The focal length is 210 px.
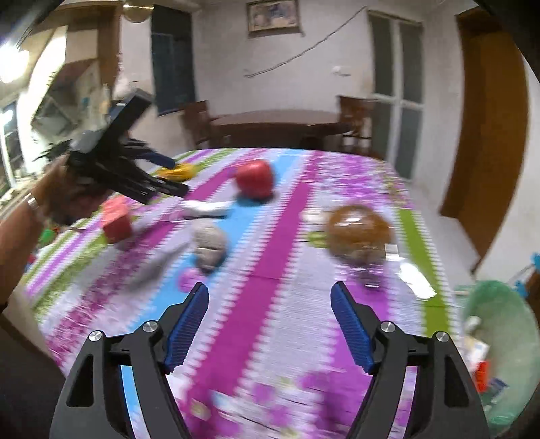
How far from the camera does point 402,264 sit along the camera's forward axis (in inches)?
7.47

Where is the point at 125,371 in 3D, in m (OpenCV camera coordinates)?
(-0.112, 0.110, 0.103)

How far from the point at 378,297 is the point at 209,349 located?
0.481 ft

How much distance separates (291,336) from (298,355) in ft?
0.056

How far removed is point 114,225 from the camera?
0.773 ft

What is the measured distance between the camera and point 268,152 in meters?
0.585

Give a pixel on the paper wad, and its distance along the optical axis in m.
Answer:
[209,247], 0.197 m

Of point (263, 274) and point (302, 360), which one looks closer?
point (302, 360)

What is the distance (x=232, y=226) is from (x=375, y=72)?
2.991 metres

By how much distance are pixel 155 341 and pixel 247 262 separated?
152 mm

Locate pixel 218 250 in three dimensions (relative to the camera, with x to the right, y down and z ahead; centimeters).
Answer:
(-5.0, 2.0, 20.2)

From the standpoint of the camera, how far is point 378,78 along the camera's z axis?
1.914 metres

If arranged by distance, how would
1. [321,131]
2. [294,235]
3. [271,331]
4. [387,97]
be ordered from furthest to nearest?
[387,97], [321,131], [294,235], [271,331]

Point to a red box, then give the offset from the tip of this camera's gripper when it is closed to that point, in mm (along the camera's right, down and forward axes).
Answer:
(116, 221), offset (-217, -48, 108)

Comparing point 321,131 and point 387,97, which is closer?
point 321,131

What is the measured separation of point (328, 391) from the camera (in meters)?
0.099

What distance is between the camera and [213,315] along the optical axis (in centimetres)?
15.5

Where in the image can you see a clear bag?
(359, 233)

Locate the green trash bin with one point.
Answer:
[500,355]

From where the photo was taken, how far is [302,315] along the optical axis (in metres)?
0.153

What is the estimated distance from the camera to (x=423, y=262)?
18.8cm
